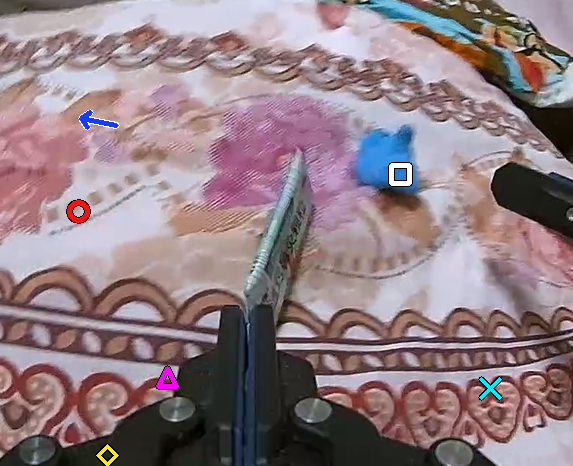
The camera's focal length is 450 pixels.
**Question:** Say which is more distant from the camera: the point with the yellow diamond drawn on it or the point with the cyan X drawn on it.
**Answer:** The point with the cyan X drawn on it.

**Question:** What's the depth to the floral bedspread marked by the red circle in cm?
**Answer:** 14.6 centimetres.

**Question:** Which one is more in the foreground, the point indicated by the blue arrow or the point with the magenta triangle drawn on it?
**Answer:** The point with the magenta triangle drawn on it.

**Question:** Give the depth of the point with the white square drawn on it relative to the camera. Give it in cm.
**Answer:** 19.3 centimetres.

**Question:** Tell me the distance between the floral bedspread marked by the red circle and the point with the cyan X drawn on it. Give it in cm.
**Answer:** 16.7 centimetres.

